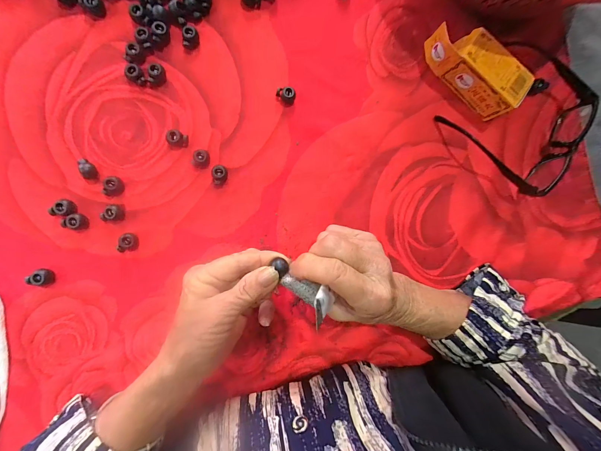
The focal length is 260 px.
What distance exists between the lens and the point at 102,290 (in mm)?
253

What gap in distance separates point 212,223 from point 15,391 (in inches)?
9.30

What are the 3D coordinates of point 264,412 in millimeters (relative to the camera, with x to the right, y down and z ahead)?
(-32, 163, 227)

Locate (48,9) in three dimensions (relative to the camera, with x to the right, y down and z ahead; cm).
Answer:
(-23.1, -19.8, 23.8)

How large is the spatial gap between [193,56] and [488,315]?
0.387 metres

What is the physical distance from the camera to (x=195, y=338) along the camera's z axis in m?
0.191

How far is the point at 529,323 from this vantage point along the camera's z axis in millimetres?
251

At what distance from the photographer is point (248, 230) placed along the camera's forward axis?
0.901 feet

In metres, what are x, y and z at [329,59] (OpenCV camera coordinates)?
(0.031, -0.175, 0.274)

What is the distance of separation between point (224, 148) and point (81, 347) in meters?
0.237

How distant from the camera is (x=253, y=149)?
0.272 metres

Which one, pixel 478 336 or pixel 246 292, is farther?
pixel 478 336

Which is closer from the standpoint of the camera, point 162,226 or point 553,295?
point 162,226

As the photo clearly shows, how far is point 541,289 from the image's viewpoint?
1.036 feet

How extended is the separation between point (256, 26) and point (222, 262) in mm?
239

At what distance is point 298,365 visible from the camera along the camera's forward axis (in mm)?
270

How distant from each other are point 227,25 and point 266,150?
0.128m

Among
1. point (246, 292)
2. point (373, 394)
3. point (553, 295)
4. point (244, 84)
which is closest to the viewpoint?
point (246, 292)

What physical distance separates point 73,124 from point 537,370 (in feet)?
1.537

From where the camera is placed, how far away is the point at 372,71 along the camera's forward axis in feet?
0.932

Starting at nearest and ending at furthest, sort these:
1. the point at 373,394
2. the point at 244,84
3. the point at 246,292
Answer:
the point at 246,292 < the point at 373,394 < the point at 244,84

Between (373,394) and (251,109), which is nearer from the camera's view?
(373,394)

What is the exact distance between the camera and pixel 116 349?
0.254 meters
